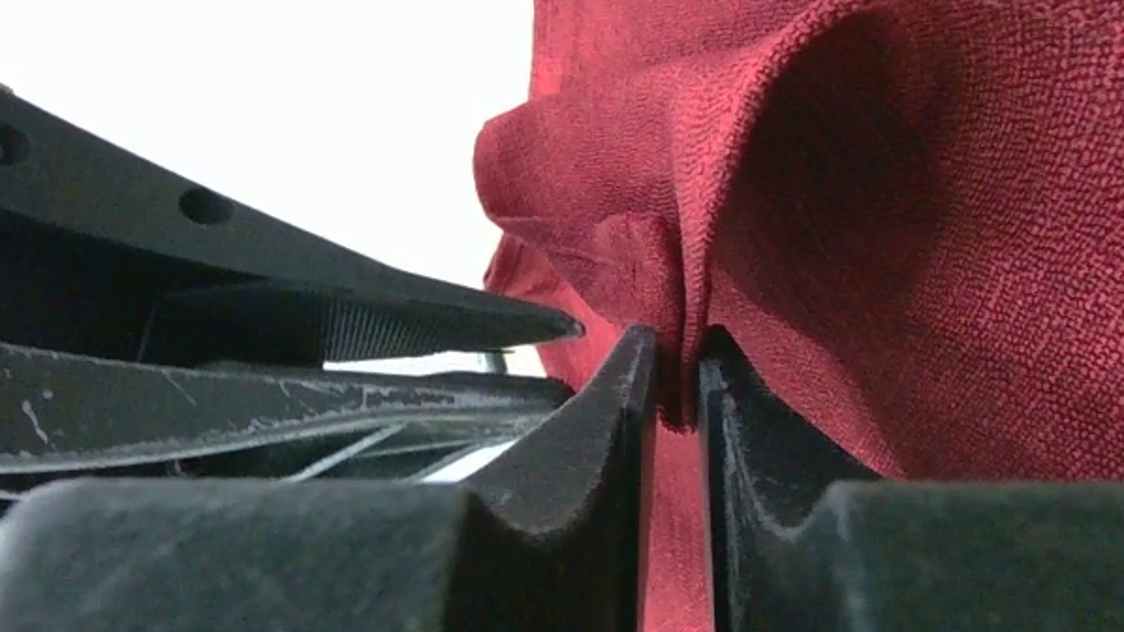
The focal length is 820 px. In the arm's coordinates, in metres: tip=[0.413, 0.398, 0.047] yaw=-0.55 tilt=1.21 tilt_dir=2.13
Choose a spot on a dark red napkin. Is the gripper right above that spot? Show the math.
Dark red napkin: pixel (987, 121)
Going straight down, the gripper lands at: (766, 321)
Error right in the image ≈ 0.046 m
Error up in the image ≈ 0.052 m
Image right, in the arm's axes = (cos(yaw), sin(yaw)) = (cos(-0.55), sin(-0.55)) = (0.853, -0.523)
Image up, in the arm's axes = (-sin(yaw), cos(yaw)) = (0.523, 0.853)
Move = error right × image right + error up × image up = 0.046 × (0.853, -0.523) + 0.052 × (0.523, 0.853) = (0.066, 0.020) m
Goal = tip + move = (0.413, 0.398) + (0.066, 0.020) = (0.479, 0.418) m
Length of the move = √(0.066² + 0.020²) = 0.069 m
Lined up (within 0.02 m)? 0.069 ≥ 0.02, so no
